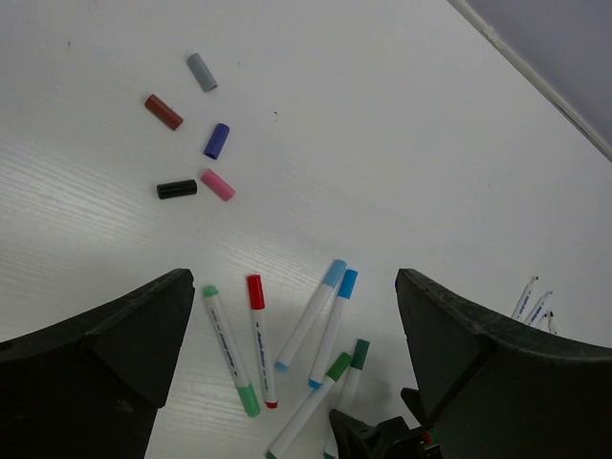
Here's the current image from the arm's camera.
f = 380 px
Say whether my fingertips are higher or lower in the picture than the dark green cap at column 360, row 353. higher
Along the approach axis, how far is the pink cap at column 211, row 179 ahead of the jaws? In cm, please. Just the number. 15.7
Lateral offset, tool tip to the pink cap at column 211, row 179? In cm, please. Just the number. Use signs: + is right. -7.6
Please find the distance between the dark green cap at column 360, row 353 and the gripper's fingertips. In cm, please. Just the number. 27.1
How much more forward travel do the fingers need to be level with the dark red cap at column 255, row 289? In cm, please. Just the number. 9.1
